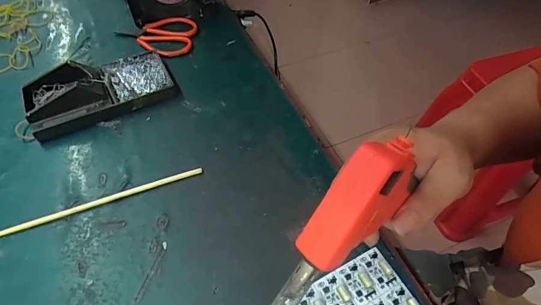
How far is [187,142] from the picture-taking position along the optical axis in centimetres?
38.4

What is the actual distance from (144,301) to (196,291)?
0.04 metres

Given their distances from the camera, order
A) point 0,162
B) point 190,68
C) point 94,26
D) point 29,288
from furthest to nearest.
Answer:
point 94,26
point 190,68
point 0,162
point 29,288

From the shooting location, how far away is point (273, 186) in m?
0.35

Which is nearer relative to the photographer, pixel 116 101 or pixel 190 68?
pixel 116 101

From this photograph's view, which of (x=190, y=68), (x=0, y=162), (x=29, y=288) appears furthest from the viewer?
(x=190, y=68)

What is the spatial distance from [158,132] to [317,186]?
0.19 m

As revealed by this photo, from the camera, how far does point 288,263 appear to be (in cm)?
30.5

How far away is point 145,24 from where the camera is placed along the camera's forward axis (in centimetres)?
49.8

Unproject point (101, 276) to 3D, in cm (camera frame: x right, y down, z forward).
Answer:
(-14.5, 10.6, 29.6)

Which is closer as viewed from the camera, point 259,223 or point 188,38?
point 259,223

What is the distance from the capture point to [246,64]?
45.4cm

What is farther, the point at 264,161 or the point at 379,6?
the point at 379,6

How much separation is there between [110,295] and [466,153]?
304mm

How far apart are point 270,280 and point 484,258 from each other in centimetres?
21.6

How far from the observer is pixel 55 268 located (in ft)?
0.98

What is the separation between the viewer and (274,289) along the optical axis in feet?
0.96

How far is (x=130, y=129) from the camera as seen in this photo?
1.277ft

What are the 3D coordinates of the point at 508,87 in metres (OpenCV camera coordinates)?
(0.258, -0.071, 0.374)

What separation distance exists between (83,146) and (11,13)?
0.32 meters

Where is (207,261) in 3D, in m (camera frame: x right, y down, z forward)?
(-0.056, 0.096, 0.305)

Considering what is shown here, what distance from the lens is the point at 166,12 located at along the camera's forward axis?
19.62 inches

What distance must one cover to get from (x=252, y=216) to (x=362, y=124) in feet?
5.50
